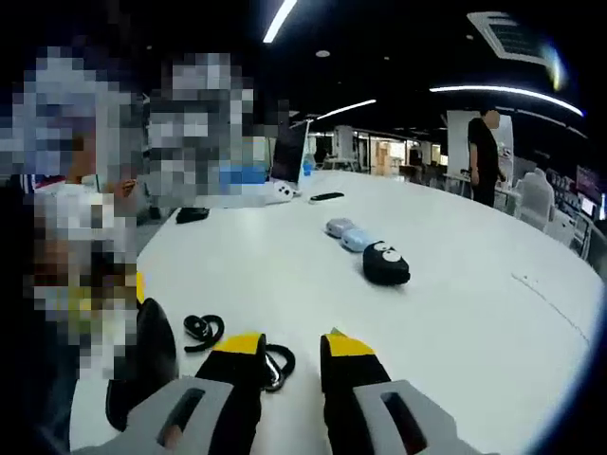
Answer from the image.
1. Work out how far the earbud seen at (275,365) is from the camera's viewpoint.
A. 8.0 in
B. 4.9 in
B
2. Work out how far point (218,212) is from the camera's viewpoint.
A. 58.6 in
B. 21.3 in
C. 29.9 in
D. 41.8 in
B
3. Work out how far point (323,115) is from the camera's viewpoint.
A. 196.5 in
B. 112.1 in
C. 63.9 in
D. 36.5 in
A
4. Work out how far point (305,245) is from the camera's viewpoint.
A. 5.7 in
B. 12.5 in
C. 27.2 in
B
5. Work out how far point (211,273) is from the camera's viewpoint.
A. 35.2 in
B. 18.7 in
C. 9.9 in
C
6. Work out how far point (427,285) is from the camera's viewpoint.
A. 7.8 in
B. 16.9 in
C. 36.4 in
A
